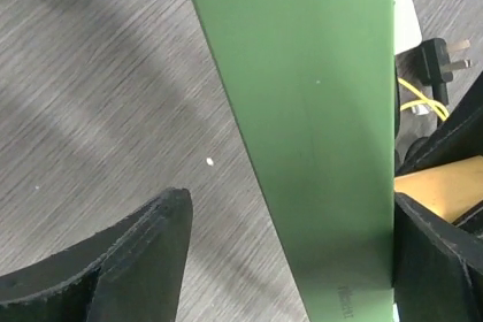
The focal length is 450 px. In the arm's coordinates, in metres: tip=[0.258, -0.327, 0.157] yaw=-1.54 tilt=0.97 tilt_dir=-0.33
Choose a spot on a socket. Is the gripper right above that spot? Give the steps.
Socket: pixel (294, 93)
Where the gripper would land: (285, 196)
Offset right in the image ≈ -0.028 m
Offset up in the image ≈ 0.026 m
Image right, in the arm's axes = (cos(yaw), sin(yaw)) = (cos(-1.54), sin(-1.54)) = (0.031, -1.000)
Image up, in the arm's axes = (-sin(yaw), cos(yaw)) = (1.000, 0.031)
Move = offset right × image right + offset up × image up = -0.028 × (0.031, -1.000) + 0.026 × (1.000, 0.031) = (0.025, 0.029) m
Target = tip + move = (0.258, -0.327) + (0.025, 0.029) = (0.283, -0.298) m
Length of the move = √(0.025² + 0.029²) = 0.038 m
Lined up (within 0.02 m)? 0.038 ≥ 0.02, so no
